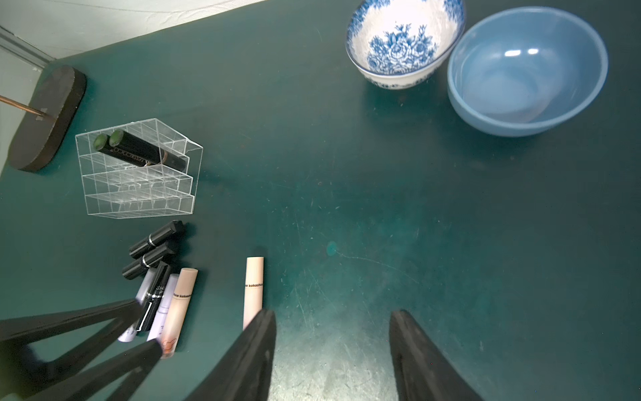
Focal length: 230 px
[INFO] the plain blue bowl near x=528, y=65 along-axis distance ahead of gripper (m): 0.204
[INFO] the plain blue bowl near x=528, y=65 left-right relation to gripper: right
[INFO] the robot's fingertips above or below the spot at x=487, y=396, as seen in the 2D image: above
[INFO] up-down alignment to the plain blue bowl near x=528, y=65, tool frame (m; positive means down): -0.096
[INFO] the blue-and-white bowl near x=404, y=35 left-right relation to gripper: right
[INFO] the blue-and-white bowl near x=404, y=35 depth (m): 0.269
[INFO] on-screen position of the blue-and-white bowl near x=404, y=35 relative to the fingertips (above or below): above
